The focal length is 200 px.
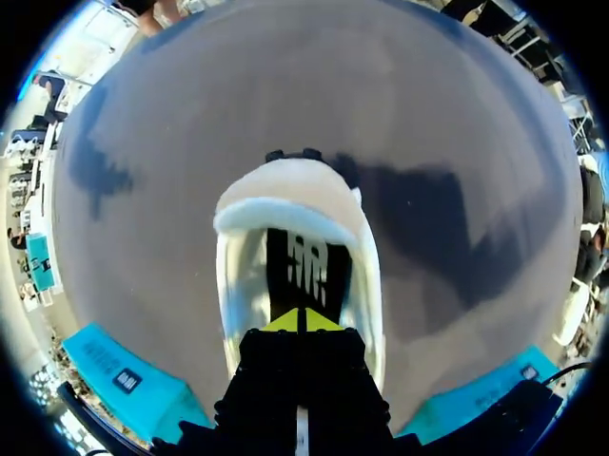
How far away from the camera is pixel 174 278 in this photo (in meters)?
0.195

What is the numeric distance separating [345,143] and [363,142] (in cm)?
1.5

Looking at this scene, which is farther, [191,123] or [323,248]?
[191,123]

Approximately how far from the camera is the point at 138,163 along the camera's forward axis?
18.0 cm

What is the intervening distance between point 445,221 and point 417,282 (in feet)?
0.216

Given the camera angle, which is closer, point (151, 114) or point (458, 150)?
point (458, 150)

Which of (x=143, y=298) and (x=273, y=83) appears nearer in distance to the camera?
(x=273, y=83)

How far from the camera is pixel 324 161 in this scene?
162mm

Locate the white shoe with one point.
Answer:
[286, 195]

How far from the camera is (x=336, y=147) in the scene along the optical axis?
160 millimetres

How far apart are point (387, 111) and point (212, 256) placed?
21.9 centimetres

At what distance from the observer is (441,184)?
154 mm

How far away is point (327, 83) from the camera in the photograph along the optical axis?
0.150 meters

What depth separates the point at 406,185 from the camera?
0.518ft

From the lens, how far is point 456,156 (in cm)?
14.7

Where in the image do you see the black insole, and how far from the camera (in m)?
[306, 269], 0.126 m

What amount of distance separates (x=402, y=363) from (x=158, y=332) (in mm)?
340

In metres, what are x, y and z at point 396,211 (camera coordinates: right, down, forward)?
(0.082, -0.019, 0.162)

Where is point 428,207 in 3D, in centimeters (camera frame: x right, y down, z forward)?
(11.6, -2.3, 15.8)
